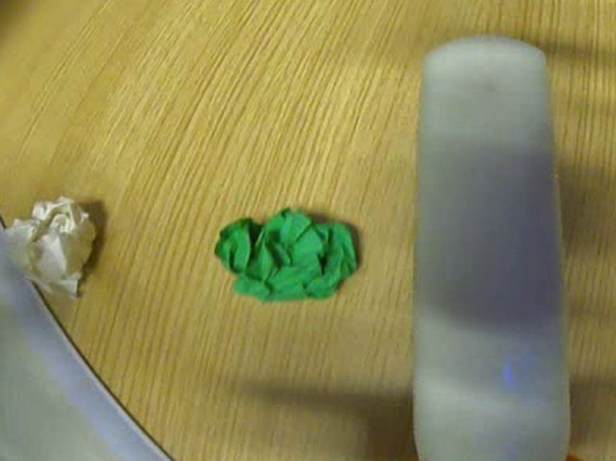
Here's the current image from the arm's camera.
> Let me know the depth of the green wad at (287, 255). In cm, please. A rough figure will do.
around 18 cm
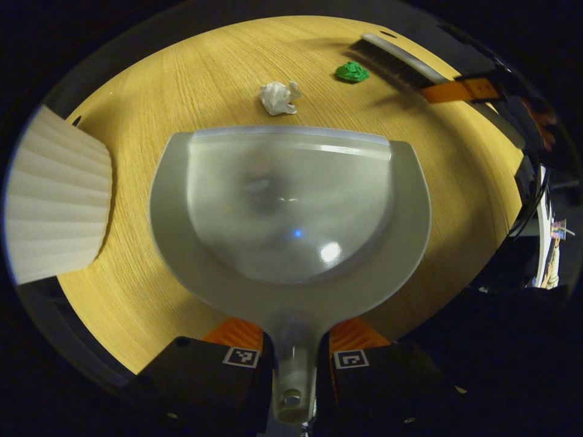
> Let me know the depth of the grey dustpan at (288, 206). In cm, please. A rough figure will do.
around 16 cm
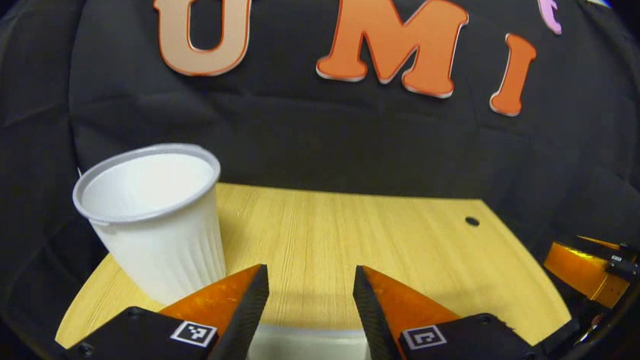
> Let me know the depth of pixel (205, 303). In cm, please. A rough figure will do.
around 9 cm
